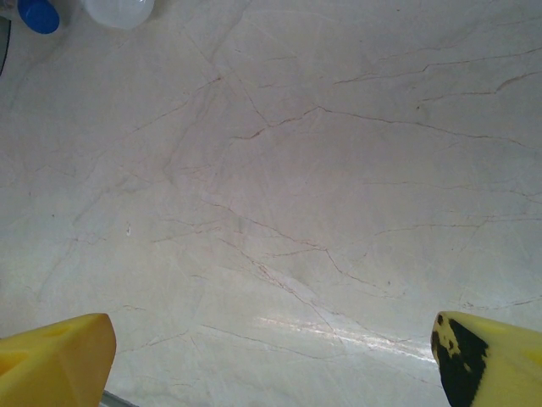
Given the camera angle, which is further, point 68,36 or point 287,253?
point 68,36

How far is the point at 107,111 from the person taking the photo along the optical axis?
314mm

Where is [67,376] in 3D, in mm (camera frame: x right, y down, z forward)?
(-45, 38, 73)

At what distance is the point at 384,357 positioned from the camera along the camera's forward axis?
0.610 ft

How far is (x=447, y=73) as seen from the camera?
165mm

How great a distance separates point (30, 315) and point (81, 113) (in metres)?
0.27

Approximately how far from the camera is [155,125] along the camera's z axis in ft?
0.92

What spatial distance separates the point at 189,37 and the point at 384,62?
15.4 centimetres

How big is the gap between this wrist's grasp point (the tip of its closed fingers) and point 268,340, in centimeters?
14.6

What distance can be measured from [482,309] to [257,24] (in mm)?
214

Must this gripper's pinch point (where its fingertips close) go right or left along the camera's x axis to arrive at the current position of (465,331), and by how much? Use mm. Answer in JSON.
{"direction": "right", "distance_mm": 45}

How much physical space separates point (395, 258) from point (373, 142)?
0.07 meters

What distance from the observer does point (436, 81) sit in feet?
0.55

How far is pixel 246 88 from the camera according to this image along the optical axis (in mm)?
229

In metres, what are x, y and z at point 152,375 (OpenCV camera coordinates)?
(-0.101, 0.151, 0.292)

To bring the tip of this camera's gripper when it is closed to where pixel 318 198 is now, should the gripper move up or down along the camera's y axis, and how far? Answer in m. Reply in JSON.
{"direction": "up", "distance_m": 0.039}

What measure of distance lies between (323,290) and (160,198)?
15.6 centimetres

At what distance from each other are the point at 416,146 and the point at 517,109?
0.04 metres

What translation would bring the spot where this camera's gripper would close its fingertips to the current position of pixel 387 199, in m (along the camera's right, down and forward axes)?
(0.065, -0.038, 0.090)

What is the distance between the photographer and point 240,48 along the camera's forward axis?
23.1cm

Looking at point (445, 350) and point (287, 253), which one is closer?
point (445, 350)

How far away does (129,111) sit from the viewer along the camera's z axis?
29.6 centimetres

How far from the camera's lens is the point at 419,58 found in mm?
171

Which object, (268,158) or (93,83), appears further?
(93,83)

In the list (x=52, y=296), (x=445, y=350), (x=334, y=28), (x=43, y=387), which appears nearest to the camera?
(x=43, y=387)

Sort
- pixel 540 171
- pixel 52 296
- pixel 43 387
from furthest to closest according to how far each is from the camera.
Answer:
pixel 52 296, pixel 540 171, pixel 43 387

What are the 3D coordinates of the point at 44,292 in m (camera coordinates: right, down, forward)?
(-0.264, 0.105, 0.391)
